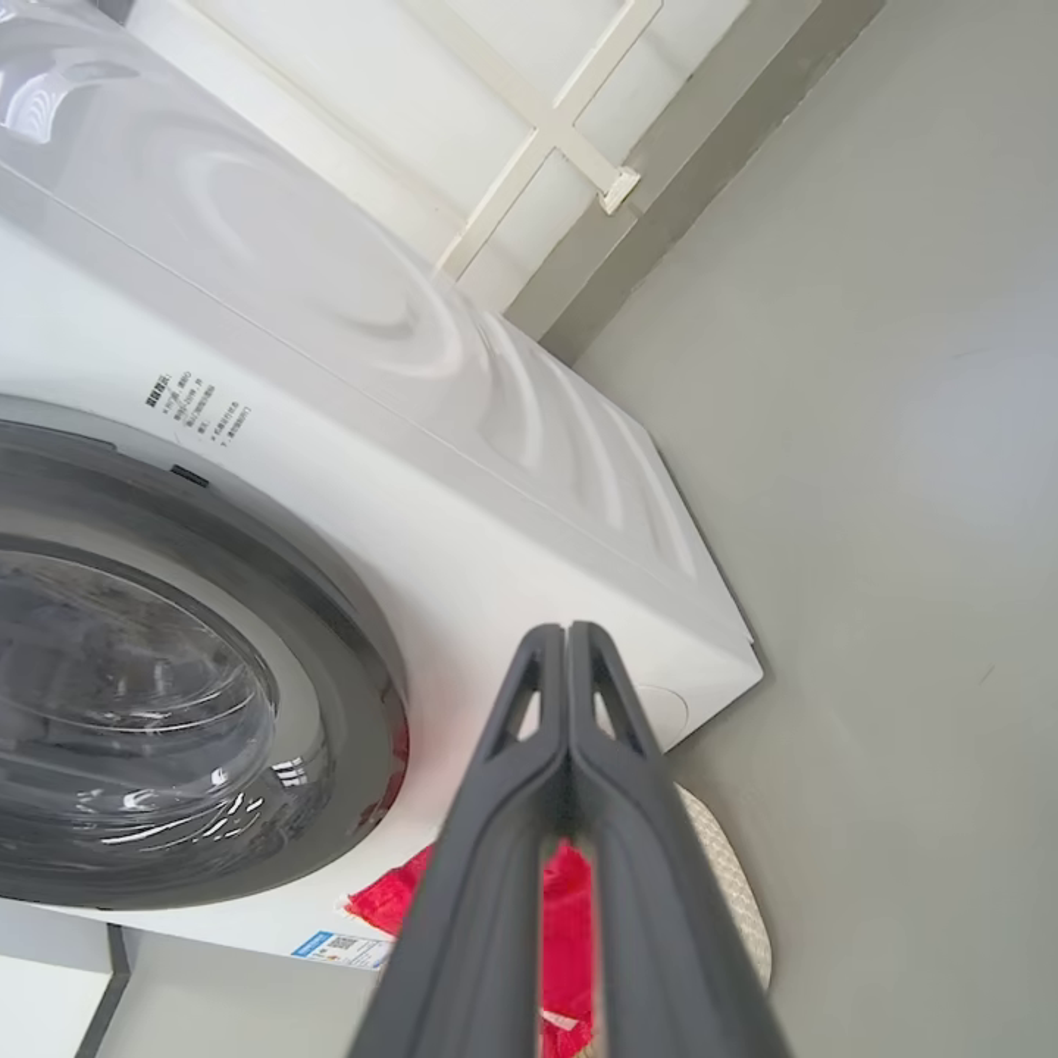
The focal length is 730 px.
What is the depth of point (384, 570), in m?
0.466
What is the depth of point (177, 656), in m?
0.526
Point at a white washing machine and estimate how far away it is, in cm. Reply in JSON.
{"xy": [109, 497], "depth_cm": 36.3}
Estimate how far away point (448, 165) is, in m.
1.163
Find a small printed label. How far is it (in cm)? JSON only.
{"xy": [187, 398], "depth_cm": 38.2}
